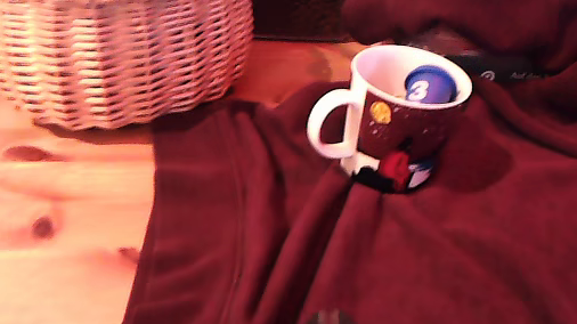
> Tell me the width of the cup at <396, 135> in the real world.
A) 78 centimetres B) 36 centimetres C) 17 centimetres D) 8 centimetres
D) 8 centimetres
